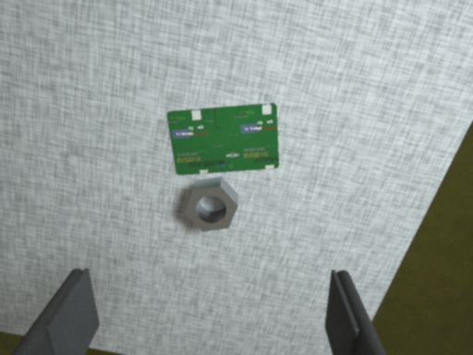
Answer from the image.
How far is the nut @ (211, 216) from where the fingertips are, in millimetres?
roughly 184 mm
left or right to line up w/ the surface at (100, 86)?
left
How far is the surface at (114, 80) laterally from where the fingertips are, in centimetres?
left: 8.7 cm
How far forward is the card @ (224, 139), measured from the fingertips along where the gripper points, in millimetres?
roughly 180 mm
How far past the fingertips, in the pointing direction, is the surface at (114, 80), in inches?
roughly 7.1 in
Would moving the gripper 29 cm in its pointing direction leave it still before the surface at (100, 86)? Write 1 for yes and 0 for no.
0
